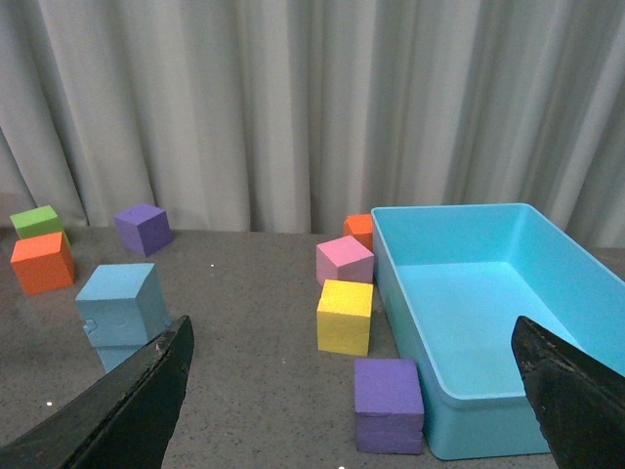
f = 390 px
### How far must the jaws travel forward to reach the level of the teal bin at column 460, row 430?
4.7 in.

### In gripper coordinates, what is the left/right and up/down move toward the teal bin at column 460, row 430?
4.4 in to the right, 8.8 in down.

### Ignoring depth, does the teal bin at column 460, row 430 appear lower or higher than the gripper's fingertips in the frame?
Lower.

